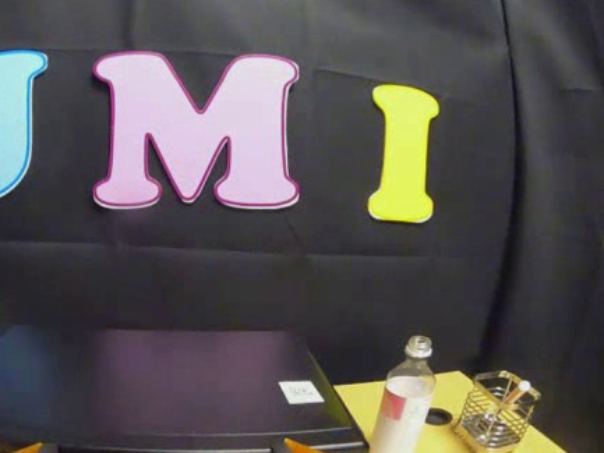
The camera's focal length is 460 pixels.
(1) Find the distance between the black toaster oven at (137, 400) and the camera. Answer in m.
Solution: Approximately 0.289 m
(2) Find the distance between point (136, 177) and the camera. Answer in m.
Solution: Approximately 0.715 m
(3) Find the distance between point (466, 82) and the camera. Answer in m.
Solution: Approximately 0.983 m
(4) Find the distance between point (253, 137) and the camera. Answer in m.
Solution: Approximately 0.790 m
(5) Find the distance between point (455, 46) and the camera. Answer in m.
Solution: Approximately 0.972 m
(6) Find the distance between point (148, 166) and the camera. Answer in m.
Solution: Approximately 0.724 m
